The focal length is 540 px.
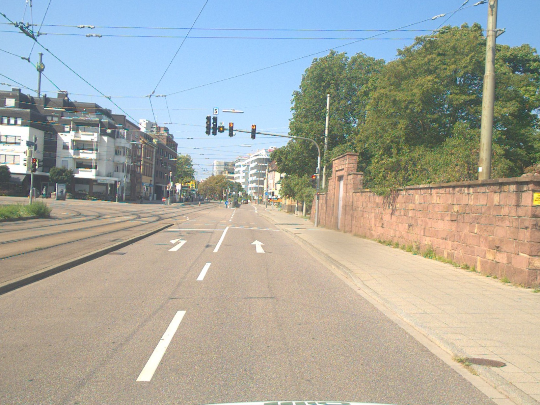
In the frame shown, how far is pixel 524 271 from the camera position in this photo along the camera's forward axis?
33.1 feet

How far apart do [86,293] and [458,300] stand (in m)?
5.85

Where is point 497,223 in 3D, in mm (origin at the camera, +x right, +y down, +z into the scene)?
(4730, 425, 11254)

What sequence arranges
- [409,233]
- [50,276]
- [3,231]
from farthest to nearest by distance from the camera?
[3,231] > [409,233] > [50,276]

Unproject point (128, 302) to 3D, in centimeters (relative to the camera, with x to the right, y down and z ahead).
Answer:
(-209, 142, 811)

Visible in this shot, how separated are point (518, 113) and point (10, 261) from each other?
108 ft

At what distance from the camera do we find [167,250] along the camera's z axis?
1637 centimetres

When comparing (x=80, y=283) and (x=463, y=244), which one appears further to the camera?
(x=463, y=244)

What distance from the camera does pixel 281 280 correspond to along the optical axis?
34.5 feet

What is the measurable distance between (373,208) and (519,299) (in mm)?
13405

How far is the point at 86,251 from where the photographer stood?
1447 centimetres

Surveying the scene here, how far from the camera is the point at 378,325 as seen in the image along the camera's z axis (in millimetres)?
6846

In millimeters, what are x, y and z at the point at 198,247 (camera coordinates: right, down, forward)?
(-2324, 1390, 17731)

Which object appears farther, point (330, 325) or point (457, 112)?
point (457, 112)

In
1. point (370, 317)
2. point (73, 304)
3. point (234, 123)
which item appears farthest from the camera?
point (234, 123)

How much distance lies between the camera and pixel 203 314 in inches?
289

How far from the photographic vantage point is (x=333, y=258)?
14034 mm

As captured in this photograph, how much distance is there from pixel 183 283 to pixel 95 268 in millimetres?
2867

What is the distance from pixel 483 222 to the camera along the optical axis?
39.1 ft

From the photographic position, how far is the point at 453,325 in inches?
266

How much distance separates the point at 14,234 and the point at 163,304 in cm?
1226

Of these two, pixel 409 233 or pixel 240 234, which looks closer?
pixel 409 233

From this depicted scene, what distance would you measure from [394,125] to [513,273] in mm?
25122
